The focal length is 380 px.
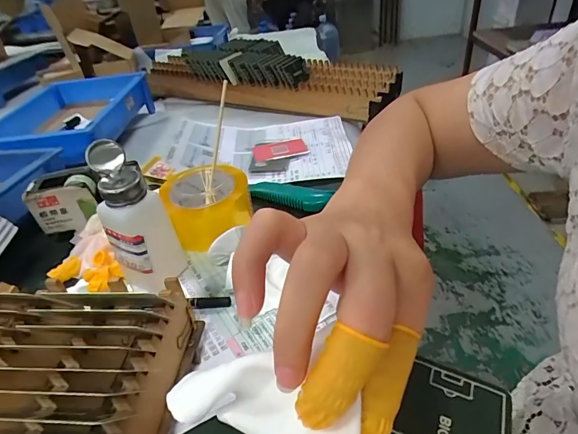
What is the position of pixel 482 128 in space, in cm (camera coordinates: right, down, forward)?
(15.4, -7.0, 30.5)

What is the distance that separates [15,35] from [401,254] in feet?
5.62

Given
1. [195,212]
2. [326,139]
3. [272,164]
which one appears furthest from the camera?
[326,139]

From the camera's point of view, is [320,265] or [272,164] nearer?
[320,265]

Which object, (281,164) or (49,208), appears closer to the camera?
(49,208)

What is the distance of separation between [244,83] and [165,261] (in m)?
0.44

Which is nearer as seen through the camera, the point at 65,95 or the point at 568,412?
the point at 568,412

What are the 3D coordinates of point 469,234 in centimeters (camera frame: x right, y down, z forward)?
(70.5, 7.0, 149.8)

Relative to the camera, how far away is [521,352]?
1081mm

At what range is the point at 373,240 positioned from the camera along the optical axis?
0.17 meters

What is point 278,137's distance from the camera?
670 millimetres

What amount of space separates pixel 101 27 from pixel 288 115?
0.60m

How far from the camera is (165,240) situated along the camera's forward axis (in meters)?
0.42

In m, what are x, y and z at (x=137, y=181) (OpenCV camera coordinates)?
(-0.145, -0.034, 0.367)

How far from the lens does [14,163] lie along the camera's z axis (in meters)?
0.56

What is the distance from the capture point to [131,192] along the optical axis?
1.178 ft

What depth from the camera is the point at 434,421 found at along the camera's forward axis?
0.570 ft

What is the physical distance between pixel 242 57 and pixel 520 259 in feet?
4.07

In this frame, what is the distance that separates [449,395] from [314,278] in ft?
0.35

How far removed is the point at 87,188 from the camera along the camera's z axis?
46.7 centimetres

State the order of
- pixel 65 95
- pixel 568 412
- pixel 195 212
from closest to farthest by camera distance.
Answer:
pixel 568 412 < pixel 195 212 < pixel 65 95

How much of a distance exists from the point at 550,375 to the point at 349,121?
0.49 meters

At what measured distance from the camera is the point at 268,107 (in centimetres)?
76.2
